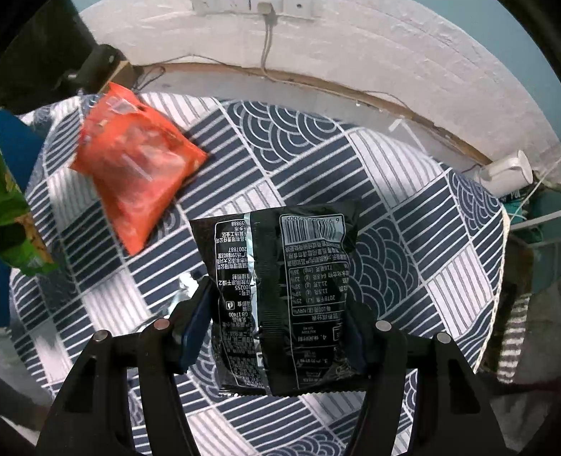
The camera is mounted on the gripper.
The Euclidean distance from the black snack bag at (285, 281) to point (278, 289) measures 0.2 in.
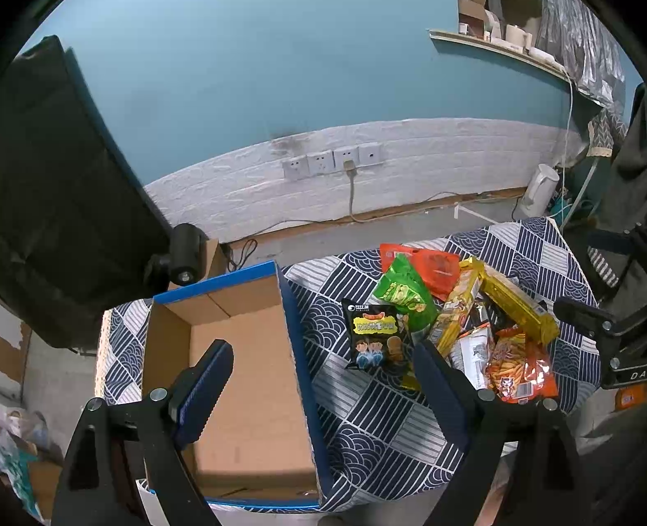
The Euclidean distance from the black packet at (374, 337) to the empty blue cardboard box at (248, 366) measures 8.0 in.
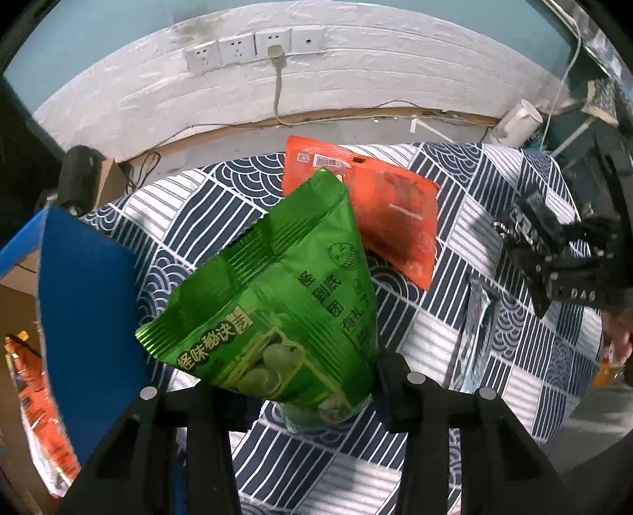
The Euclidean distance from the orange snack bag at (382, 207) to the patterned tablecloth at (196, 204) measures 6.2 in.
